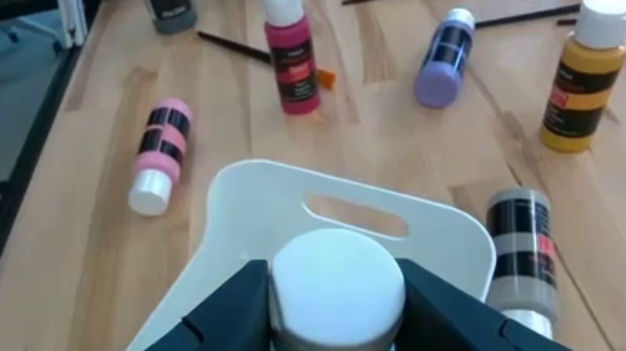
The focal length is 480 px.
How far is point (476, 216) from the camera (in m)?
0.300
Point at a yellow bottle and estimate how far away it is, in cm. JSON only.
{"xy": [594, 52], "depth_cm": 27.0}
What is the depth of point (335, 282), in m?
0.093
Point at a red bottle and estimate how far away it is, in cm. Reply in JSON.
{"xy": [288, 22], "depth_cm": 33.8}
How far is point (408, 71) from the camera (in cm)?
40.9
